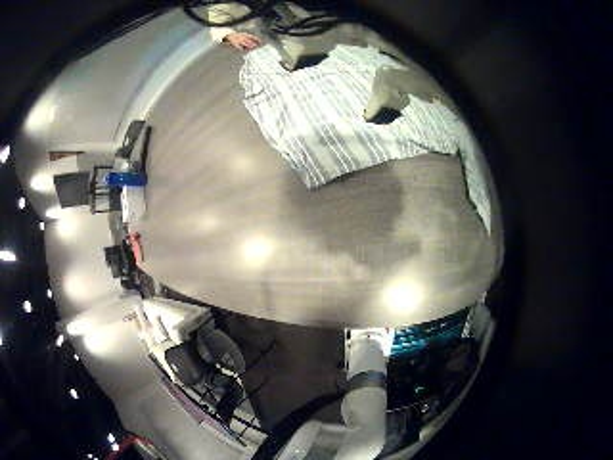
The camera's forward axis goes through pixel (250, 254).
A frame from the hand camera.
Need the farther of the point at (158, 273) and the point at (211, 142) from the camera.
point at (158, 273)
Tell me how far into the scene the point at (186, 336) sits, measured from the camera. (Unit: centimeters) Number only.
121.3
Q: distance between the point at (211, 142) and the point at (186, 336)? (Unit: centimeters) Number only.
150.5
So how far away from us is the point at (320, 175) in this picture? (Unit: centimeters) Number only.
19.7
Checking: how far is the point at (320, 175) from the point at (292, 290)? (Unit: centimeters) Number only.
22.0
